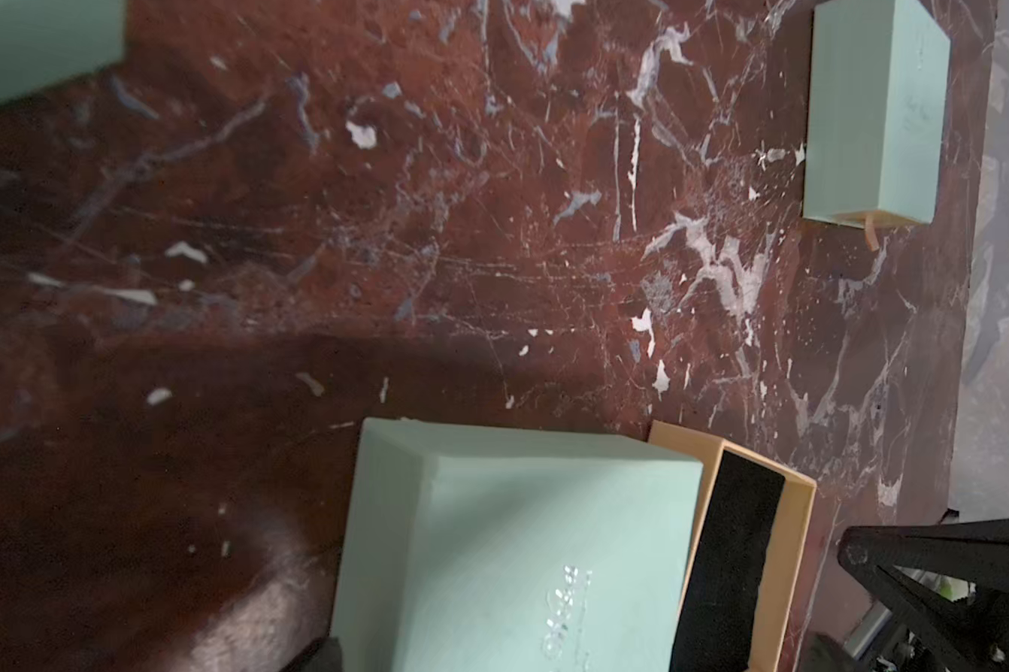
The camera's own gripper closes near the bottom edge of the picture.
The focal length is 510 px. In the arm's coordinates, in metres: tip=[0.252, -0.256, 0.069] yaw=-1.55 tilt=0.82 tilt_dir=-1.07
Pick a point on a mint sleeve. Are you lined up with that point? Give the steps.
Mint sleeve: at (516, 615)
Going straight down, the gripper lands at: (506, 615)
Gap right in the image ~ 0.003 m
Gap up in the image ~ -0.001 m
Image right, in the arm's axes = (cos(yaw), sin(yaw)) = (cos(-1.55), sin(-1.55)) = (0.021, -1.000)
Image up, in the arm's axes = (-sin(yaw), cos(yaw)) = (1.000, 0.021)
Move = gap right * image right + gap up * image up = 0.003 * (0.021, -1.000) + (-0.001) * (1.000, 0.021) = (-0.001, -0.003) m
New position = tip + move = (0.252, -0.256) + (-0.001, -0.003) = (0.251, -0.259) m
Distance to move = sqrt((-0.001)**2 + (-0.003)**2) = 0.003 m
Lined up (within 0.02 m)? 0.003 < 0.02, so yes
